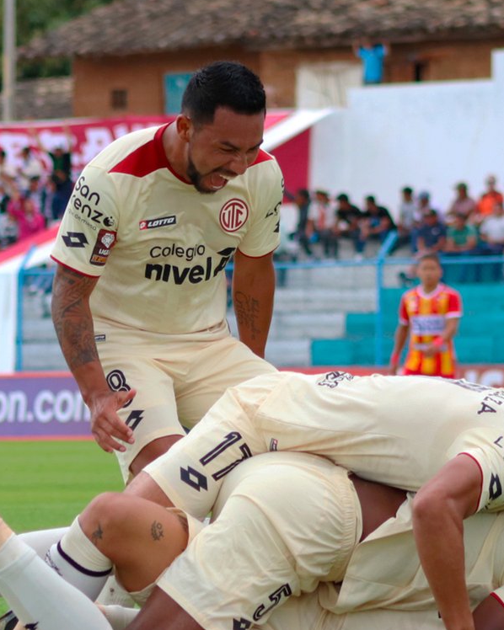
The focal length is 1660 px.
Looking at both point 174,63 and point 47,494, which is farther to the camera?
point 174,63

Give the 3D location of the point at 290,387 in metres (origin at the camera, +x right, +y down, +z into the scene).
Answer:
(0.14, 0.26, 5.87)

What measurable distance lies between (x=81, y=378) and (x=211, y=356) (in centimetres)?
67

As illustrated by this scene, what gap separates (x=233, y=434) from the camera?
5817 mm

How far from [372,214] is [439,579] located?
2205 centimetres

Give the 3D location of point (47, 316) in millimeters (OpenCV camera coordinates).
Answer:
(-2846, 18, 23242)

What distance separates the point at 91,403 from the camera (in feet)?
22.1

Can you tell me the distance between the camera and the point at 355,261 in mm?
22585

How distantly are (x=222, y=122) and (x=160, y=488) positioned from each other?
1.58 meters

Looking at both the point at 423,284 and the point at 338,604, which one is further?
the point at 423,284

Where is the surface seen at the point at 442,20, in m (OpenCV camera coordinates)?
(4.05, -6.28, 35.49)

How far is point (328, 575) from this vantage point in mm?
5532

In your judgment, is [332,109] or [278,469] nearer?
[278,469]

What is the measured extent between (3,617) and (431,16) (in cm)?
3109

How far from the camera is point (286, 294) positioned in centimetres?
2336

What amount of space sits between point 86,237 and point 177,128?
23.2 inches

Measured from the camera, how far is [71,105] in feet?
154

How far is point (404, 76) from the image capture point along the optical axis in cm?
3677

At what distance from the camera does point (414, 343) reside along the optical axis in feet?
62.8

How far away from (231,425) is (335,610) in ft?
2.48

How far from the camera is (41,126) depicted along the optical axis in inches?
1307

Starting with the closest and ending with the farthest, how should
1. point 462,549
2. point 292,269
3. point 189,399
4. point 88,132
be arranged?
1. point 462,549
2. point 189,399
3. point 292,269
4. point 88,132

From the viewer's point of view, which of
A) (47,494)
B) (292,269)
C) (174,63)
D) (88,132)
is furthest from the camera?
(174,63)
